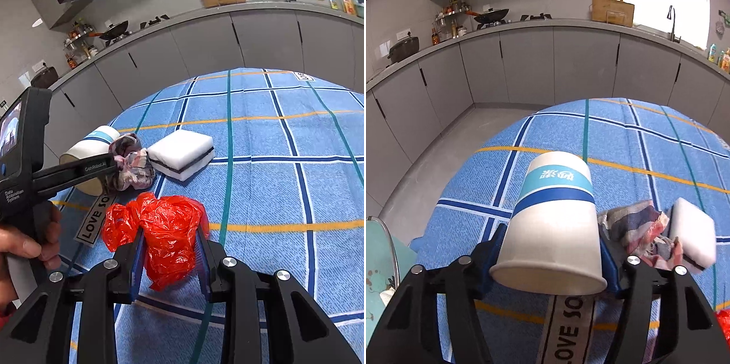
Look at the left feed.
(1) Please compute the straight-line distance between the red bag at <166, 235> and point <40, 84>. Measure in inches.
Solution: 70.3 inches
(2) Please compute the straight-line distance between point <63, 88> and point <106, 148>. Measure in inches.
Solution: 55.4 inches
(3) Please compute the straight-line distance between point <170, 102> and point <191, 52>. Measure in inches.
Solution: 41.5 inches
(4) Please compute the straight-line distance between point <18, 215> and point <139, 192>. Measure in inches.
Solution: 5.5 inches
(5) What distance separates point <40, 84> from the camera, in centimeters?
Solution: 107.4 centimeters
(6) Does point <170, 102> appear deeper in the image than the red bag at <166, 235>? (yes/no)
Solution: yes
